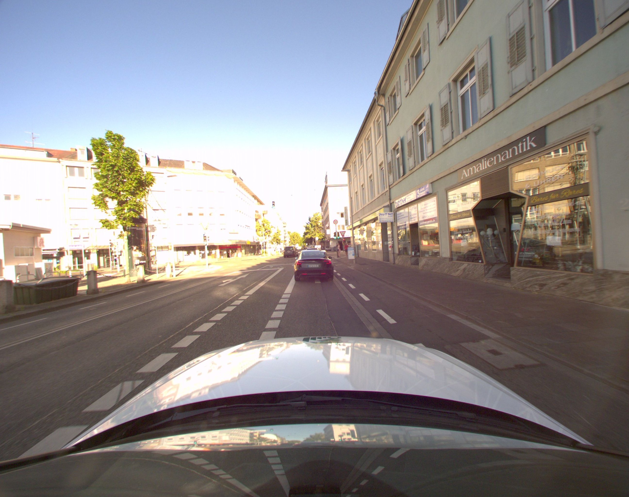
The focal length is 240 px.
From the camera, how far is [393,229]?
1508 cm

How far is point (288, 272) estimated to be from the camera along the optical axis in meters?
15.4

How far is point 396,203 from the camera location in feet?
45.7

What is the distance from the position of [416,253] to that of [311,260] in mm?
5956

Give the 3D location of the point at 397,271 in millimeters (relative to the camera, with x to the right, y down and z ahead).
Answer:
(3899, 1173, 11654)

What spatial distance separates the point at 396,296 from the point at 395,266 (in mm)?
7651

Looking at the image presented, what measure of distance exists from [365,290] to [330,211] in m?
50.8

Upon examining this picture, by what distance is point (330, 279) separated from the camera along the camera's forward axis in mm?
10592

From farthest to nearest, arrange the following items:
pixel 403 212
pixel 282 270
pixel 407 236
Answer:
pixel 282 270
pixel 407 236
pixel 403 212

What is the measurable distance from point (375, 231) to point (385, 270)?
8.81m

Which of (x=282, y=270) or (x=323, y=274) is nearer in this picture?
(x=323, y=274)

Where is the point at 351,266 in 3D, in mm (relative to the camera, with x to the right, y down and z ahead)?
(2216, 1312, 16208)

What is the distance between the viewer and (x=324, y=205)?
72.2 meters

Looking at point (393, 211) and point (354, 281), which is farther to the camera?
point (393, 211)

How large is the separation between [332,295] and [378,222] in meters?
11.8

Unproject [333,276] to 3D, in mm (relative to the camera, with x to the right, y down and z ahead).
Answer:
(655, 1315, 10696)

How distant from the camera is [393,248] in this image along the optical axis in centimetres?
1527

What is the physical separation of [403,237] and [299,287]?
8.32m

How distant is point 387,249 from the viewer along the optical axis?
17.5 metres

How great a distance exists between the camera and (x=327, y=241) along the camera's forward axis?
66.7 metres

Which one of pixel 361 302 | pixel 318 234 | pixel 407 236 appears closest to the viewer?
pixel 361 302

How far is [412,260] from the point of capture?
12391 millimetres

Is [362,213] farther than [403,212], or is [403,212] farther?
[362,213]
